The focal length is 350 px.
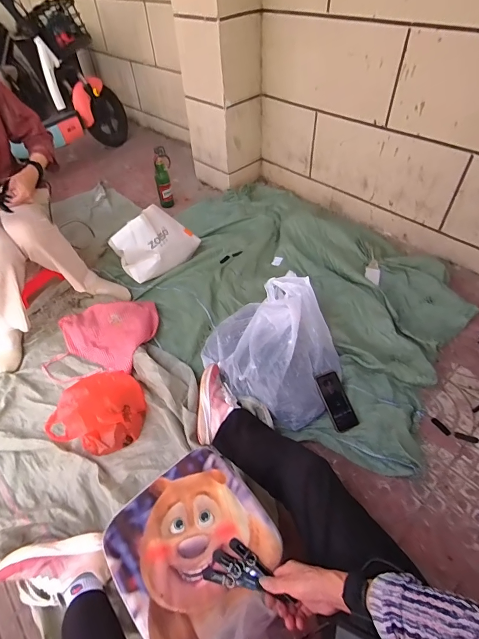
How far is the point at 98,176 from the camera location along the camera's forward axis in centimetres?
219.9

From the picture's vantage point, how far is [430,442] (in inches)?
38.51

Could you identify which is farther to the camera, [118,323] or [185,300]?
[185,300]

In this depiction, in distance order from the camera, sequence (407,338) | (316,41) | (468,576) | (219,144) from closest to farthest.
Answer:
(468,576) < (407,338) < (316,41) < (219,144)

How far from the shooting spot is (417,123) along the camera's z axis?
1.285 meters

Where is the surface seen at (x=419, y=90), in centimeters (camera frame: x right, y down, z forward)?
(62.5, -79.5, 121.2)

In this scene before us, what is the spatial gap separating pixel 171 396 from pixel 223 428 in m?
0.192

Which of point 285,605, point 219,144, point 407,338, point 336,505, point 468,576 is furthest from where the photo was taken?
point 219,144

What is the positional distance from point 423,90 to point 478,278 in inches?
29.42

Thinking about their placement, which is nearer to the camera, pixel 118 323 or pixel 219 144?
pixel 118 323

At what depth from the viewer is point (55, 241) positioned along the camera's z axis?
44.07 inches

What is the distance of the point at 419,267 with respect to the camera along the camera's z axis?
136.1 cm

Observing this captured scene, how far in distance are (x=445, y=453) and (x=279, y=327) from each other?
0.567 meters

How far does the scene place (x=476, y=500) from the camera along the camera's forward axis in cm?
88.1

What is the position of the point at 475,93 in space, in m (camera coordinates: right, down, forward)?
(0.763, -0.729, 1.128)

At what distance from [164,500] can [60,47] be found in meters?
2.597

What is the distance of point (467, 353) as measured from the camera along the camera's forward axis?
118.8cm

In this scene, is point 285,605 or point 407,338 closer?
point 285,605

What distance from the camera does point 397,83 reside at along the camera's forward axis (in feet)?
4.081

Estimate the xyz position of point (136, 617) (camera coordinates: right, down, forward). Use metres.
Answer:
(-0.165, 0.475, 0.557)

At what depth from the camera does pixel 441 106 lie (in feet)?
3.975

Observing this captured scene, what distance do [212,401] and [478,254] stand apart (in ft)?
4.028

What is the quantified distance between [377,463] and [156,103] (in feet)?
8.558
